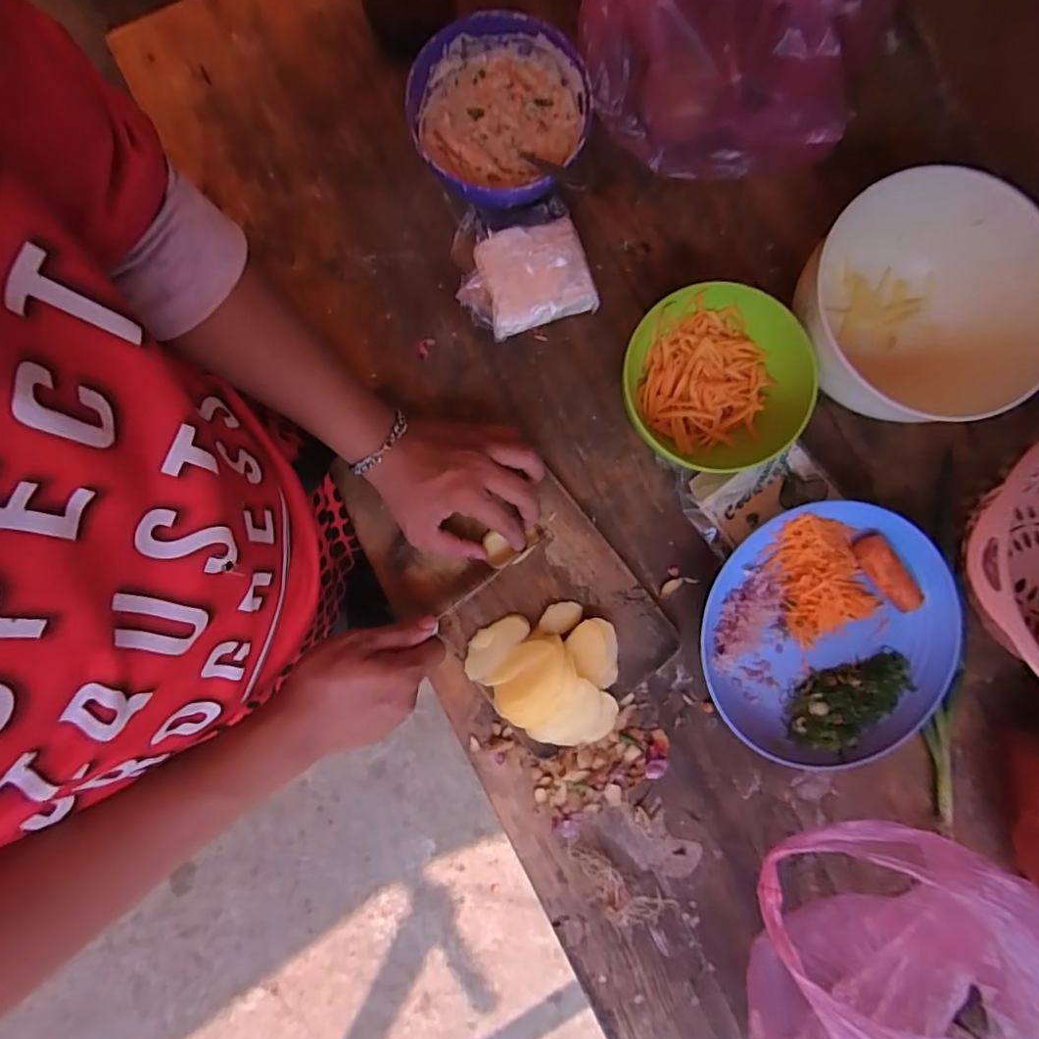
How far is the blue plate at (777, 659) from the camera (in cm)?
47.0
